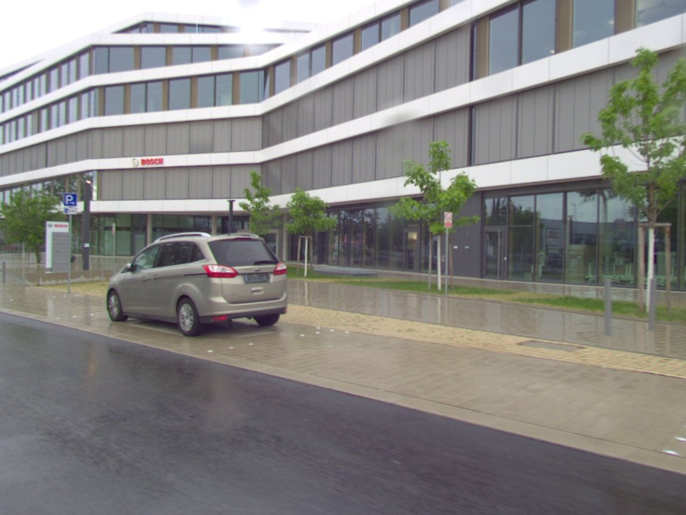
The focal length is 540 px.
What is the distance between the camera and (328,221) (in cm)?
2679

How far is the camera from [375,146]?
34297 millimetres

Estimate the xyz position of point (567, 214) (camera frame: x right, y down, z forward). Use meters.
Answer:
(9.87, -1.87, 23.46)

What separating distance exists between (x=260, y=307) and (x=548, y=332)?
4.80 m

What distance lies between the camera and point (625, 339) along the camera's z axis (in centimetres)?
822

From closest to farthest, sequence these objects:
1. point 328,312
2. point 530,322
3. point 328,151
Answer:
1. point 530,322
2. point 328,312
3. point 328,151

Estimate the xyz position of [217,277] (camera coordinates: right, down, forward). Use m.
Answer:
(-1.97, 0.30, 8.52)

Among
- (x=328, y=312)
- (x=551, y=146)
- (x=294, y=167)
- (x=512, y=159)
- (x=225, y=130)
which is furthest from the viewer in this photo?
(x=225, y=130)

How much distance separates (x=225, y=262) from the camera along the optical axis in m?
8.80

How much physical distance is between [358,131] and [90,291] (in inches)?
837

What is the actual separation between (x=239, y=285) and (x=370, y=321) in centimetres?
294

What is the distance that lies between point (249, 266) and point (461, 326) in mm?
3966

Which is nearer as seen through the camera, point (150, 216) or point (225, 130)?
point (225, 130)

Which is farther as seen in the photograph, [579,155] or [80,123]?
[80,123]

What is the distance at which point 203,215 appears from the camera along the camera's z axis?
5583cm

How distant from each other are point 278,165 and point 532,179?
26.5 m

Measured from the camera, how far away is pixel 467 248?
28.6 meters

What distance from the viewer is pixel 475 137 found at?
2684cm

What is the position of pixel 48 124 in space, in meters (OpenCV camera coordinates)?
(-34.87, -15.31, 64.03)

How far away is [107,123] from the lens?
180ft

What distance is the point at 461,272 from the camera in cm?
2919

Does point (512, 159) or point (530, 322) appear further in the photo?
point (512, 159)

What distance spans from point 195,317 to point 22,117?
75838 mm
